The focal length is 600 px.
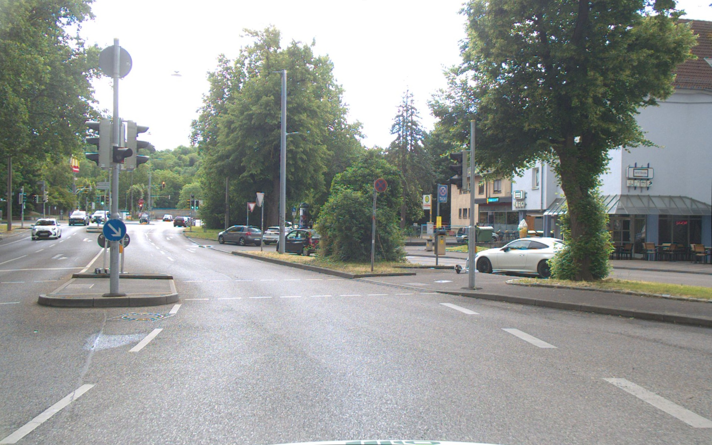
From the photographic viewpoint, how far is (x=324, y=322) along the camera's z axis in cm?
962

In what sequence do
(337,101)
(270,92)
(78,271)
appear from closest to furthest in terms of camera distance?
(78,271) → (270,92) → (337,101)

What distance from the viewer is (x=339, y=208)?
22.4m

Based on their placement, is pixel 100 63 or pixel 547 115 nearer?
pixel 100 63

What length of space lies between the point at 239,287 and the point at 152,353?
783 centimetres

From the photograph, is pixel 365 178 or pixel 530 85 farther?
pixel 365 178

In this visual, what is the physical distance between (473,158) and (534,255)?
8435 millimetres

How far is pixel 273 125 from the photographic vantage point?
5012 cm

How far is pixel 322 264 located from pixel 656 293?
12160 millimetres

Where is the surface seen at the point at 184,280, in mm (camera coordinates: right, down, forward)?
(-4910, 1632, 16559)

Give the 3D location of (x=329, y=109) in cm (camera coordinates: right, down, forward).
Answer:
(-354, -1148, 6579)

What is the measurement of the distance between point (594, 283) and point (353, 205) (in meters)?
10.1

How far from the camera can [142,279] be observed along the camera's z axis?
15903 mm

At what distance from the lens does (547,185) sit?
1514 inches

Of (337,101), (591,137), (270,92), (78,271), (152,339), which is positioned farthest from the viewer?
(337,101)

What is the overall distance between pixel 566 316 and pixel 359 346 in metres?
4.91

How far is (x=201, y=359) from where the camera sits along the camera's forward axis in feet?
22.4

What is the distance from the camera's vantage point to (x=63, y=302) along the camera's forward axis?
1052 centimetres

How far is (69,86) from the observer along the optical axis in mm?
31710

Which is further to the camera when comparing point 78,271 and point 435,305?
point 78,271

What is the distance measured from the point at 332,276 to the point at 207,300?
7.32 m

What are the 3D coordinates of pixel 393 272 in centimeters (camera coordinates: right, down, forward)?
(99, 160, 1895)

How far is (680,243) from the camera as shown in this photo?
34.3 meters
